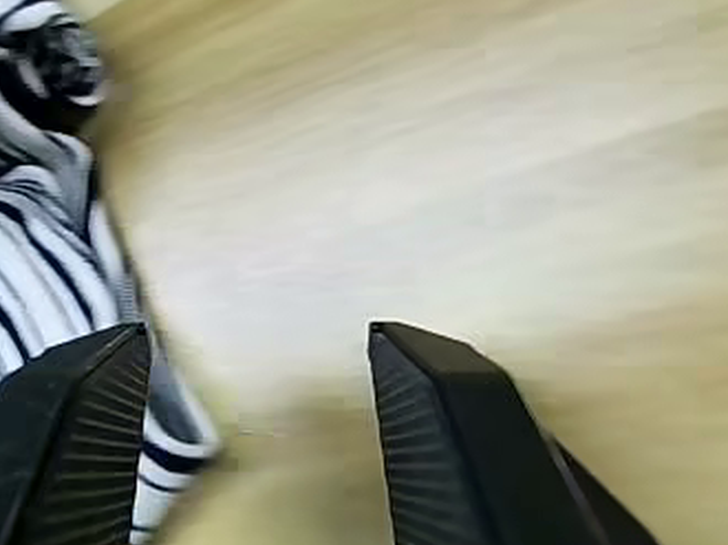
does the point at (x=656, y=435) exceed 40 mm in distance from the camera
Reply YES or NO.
YES.

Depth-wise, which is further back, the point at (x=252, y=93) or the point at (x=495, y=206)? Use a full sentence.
Between the point at (x=252, y=93) and the point at (x=495, y=206), the greater distance from the camera belongs to the point at (x=252, y=93).

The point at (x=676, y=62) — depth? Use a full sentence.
Looking through the camera, the point at (x=676, y=62) is about 103 mm away.

